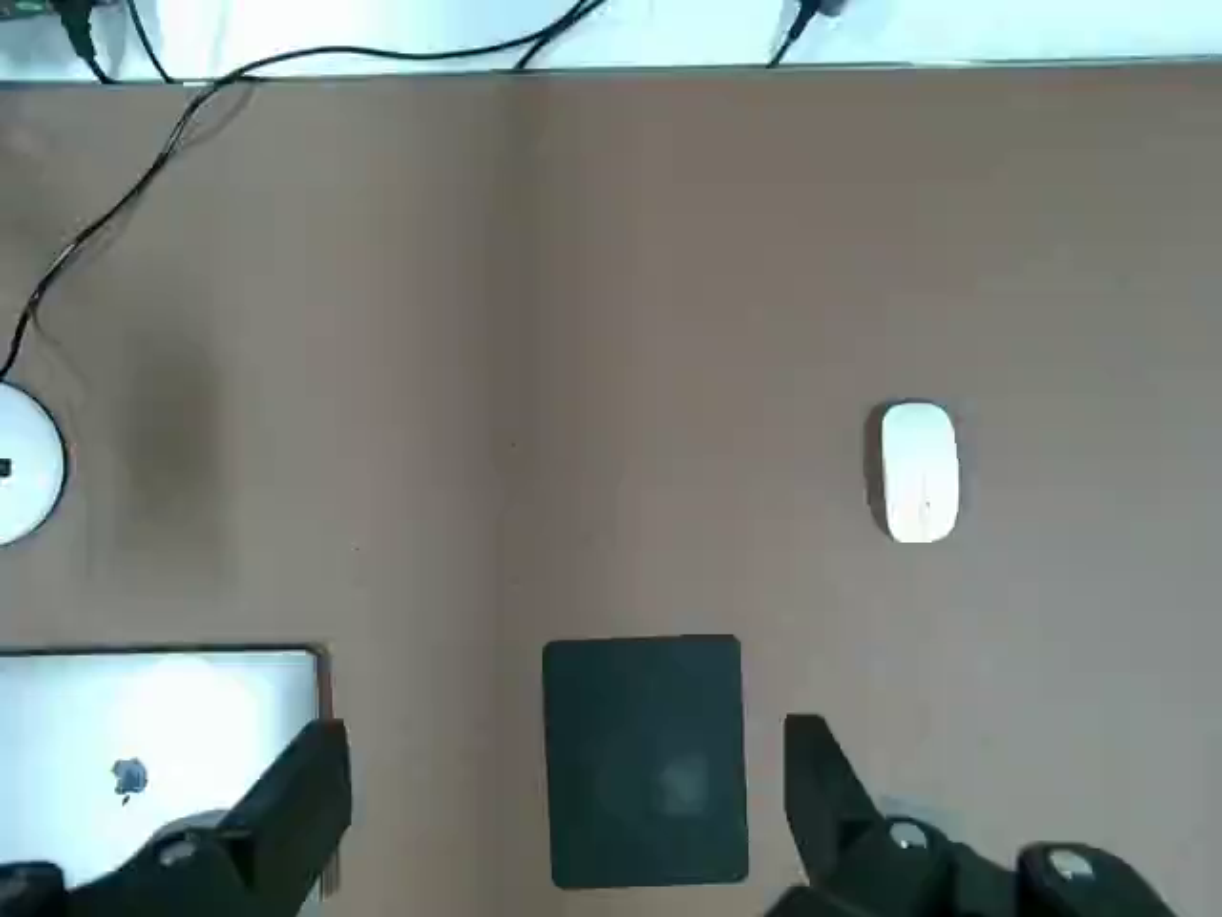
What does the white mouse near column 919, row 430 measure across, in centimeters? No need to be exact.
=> Probably around 6 centimeters.
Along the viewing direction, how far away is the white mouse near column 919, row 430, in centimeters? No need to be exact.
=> Approximately 59 centimeters.
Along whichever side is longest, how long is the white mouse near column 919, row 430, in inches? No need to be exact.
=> 4 inches end to end.
